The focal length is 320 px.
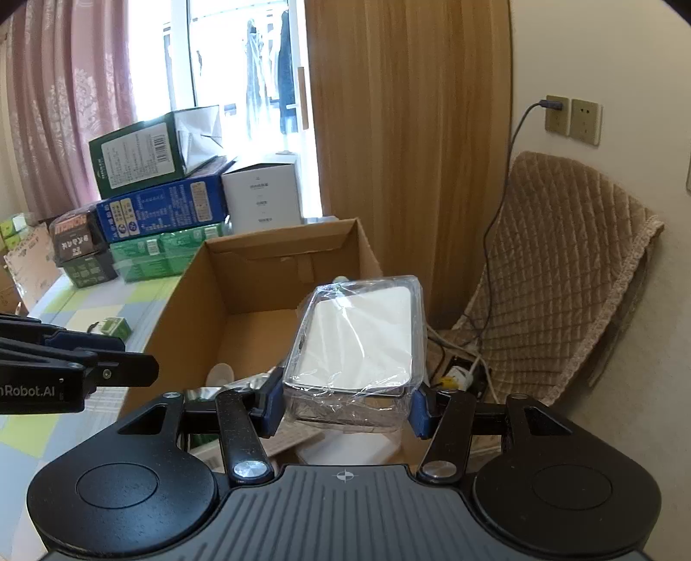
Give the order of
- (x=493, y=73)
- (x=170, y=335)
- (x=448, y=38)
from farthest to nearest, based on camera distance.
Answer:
(x=493, y=73) > (x=448, y=38) > (x=170, y=335)

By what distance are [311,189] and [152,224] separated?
384 mm

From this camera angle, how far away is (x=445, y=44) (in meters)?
0.540

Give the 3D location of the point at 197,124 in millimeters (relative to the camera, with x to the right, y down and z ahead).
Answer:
(-283, -335, 510)

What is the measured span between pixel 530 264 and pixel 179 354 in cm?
66.4

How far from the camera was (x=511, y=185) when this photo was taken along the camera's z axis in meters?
0.635

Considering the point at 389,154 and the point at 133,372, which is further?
the point at 389,154

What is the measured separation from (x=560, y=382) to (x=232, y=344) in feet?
1.876

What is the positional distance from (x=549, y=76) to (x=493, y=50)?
0.541ft

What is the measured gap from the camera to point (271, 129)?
1829mm

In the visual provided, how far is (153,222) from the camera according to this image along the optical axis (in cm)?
52.3

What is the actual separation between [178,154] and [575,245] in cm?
71.7

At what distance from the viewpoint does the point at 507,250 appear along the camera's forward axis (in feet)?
2.283

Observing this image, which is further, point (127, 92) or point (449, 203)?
point (127, 92)

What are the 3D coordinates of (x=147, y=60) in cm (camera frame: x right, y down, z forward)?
(-101.8, -123.1, 109.0)

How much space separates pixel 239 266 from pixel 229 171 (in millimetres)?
204

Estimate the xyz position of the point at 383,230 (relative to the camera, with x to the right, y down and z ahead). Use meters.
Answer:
(0.097, -0.173, 0.802)

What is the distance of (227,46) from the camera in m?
1.399

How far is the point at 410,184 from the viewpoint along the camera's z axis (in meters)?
0.738

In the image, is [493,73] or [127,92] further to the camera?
[127,92]

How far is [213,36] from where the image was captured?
131.7 centimetres

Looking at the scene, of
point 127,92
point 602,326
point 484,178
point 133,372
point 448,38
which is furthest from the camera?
point 127,92

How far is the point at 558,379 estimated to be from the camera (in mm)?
503
